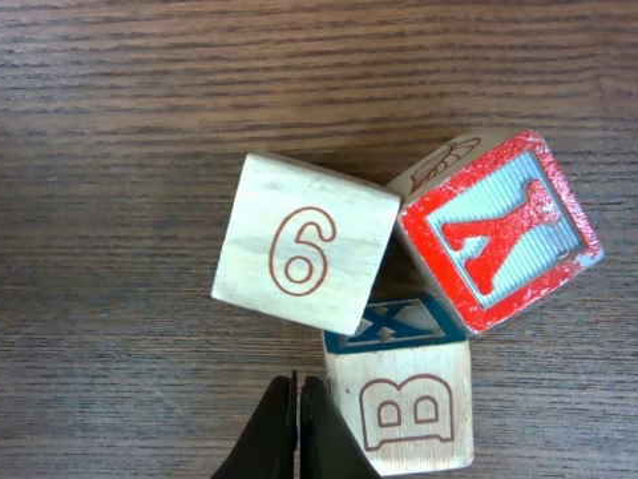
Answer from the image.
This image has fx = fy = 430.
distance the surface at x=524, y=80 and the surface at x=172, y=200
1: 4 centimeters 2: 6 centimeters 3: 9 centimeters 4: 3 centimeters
3
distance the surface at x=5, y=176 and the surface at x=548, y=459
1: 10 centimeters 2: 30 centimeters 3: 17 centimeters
3
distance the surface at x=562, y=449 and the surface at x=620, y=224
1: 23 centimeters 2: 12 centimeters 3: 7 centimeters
3
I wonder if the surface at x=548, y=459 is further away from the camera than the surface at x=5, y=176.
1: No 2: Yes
2
